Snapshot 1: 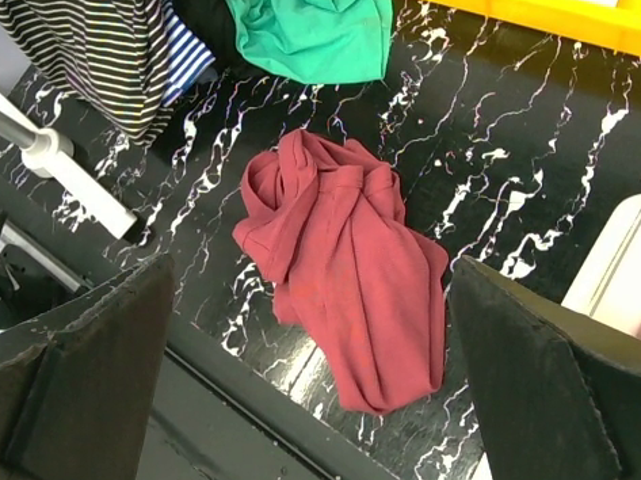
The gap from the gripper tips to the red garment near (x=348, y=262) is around twenty-nine centimetres.
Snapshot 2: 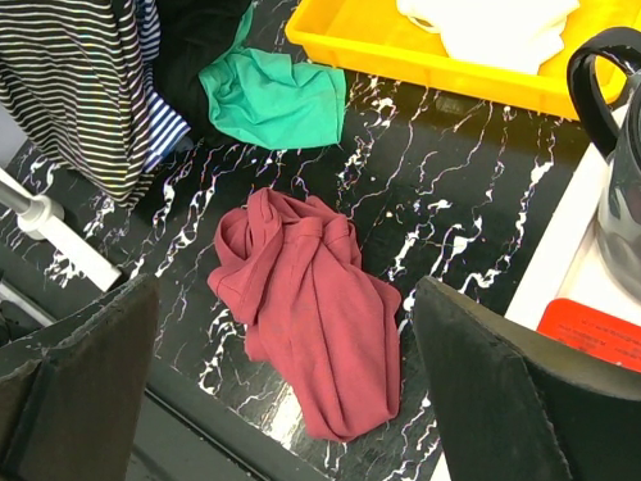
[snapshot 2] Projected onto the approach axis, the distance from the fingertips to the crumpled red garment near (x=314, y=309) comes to fifteen centimetres.
